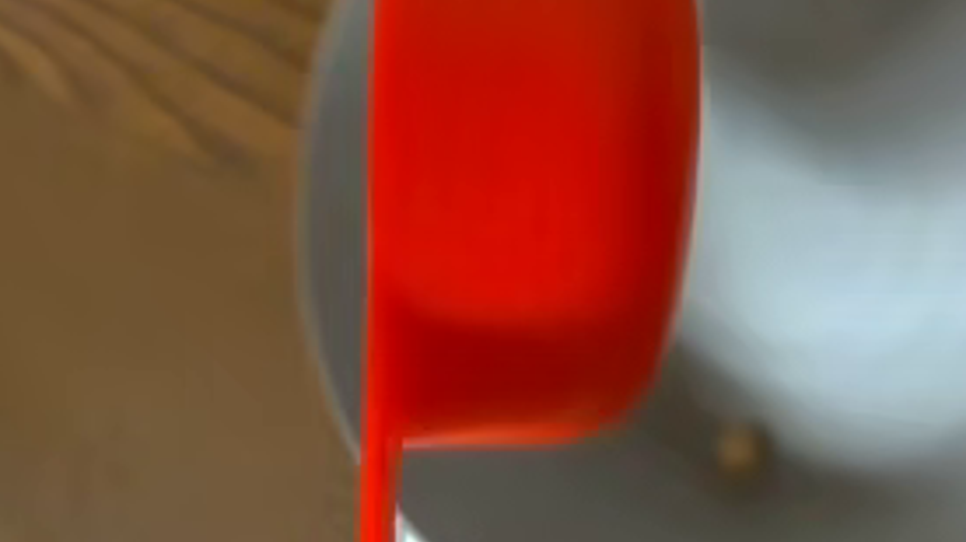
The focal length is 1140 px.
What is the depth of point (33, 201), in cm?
41.0
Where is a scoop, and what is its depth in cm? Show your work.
Location: (533, 71)
Endpoints: (368, 306), (668, 314)
Span in pixels = sqrt((668 - 368)^2 + (314 - 306)^2) = 300 px
True span ≈ 2.8 cm
Distance = focal length * true span / span in pixels = 1140 * 2.8 / 300 = 10.6 cm
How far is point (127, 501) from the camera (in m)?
0.370
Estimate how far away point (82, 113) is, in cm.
38.5
